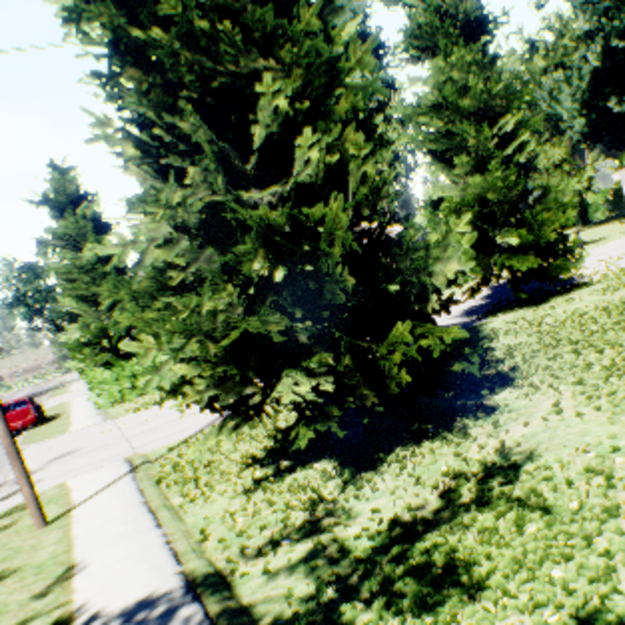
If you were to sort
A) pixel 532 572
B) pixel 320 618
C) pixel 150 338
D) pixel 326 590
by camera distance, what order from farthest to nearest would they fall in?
pixel 150 338, pixel 326 590, pixel 320 618, pixel 532 572

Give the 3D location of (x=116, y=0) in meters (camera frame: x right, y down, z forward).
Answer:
(-2.30, -3.75, 8.30)

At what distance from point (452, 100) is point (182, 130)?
12235 millimetres

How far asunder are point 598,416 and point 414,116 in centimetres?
1357

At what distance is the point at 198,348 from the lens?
8.14m

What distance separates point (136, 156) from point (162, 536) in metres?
5.15

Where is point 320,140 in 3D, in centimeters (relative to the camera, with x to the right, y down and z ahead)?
(16, -223, 852)

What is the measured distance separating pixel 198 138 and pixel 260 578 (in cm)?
515

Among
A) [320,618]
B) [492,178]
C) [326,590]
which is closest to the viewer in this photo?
[320,618]

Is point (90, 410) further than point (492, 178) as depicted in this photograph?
Yes

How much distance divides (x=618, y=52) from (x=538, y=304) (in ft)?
109

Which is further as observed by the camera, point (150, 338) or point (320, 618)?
point (150, 338)

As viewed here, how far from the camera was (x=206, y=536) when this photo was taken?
8313 millimetres

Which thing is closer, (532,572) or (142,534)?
(532,572)

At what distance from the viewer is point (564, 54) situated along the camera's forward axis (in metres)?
57.3

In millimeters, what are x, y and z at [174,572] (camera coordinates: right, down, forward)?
(-1522, 2965, 7378)

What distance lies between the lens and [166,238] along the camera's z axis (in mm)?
9254

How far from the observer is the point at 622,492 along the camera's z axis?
5.67 m

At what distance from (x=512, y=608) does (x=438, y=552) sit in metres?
1.26

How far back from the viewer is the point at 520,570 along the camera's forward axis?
4998 millimetres

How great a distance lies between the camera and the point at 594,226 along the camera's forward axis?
5938 centimetres

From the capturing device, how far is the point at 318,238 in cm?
954

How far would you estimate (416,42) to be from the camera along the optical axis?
19123 mm
